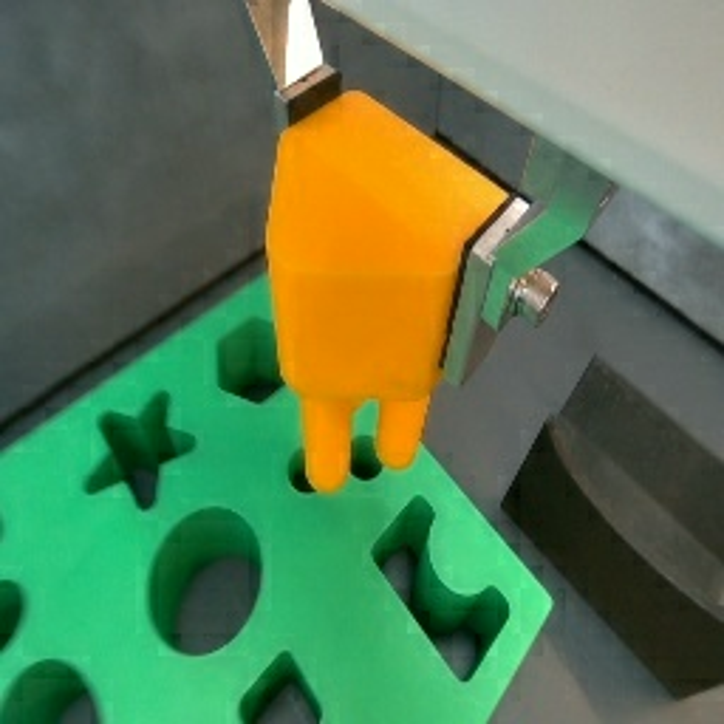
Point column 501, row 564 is 5 cm above the table.
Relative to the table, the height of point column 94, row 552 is 5 cm.
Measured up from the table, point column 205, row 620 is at 0 cm.
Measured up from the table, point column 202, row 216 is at 3 cm.
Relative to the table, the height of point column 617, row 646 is 0 cm.
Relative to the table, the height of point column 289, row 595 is 5 cm.
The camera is 26 cm above the table.
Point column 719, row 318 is 2 cm above the table.
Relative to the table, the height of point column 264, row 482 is 5 cm.
